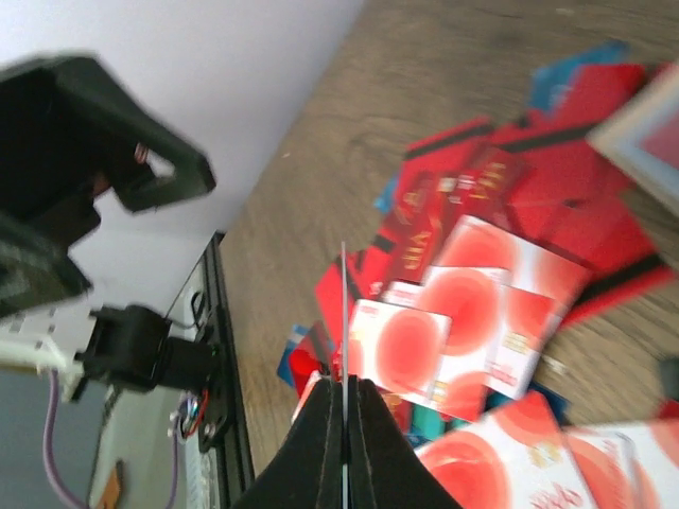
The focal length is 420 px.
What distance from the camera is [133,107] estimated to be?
0.146 m

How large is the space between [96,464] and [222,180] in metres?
0.643

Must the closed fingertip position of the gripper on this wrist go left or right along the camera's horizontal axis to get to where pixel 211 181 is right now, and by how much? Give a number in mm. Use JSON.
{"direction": "left", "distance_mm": 46}

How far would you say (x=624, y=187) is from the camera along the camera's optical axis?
206 mm

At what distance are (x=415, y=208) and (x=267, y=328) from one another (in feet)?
0.759

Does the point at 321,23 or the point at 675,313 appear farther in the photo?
the point at 321,23

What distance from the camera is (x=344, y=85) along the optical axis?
0.538m

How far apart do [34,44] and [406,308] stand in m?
0.615

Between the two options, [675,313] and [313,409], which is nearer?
[313,409]

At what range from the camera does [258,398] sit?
0.423 m

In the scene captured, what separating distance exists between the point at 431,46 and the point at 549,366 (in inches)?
12.91

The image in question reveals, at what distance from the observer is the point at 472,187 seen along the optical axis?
27.7cm

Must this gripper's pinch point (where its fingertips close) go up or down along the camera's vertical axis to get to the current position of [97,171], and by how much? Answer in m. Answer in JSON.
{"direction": "up", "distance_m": 0.071}

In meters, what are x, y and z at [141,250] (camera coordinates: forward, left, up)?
(0.749, 0.356, 0.007)

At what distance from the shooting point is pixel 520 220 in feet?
0.803

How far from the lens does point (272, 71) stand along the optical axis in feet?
2.145

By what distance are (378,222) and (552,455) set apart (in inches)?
8.87

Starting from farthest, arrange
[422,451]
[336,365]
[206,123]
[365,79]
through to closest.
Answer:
[206,123]
[365,79]
[336,365]
[422,451]

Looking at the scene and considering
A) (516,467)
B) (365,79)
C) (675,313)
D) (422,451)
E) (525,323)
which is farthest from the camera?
(365,79)

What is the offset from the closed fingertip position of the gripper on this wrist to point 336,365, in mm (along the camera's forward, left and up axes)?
(242, 2, -56)

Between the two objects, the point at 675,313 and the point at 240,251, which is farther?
the point at 240,251

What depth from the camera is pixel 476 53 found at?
34.1 cm

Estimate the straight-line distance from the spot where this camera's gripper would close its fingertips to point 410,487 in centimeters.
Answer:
4.3

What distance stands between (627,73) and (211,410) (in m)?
0.481

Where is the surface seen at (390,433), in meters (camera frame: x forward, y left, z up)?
(0.067, -0.009, -0.029)

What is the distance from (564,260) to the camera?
0.690 ft

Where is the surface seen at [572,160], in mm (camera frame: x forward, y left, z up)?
(231, -132, 53)
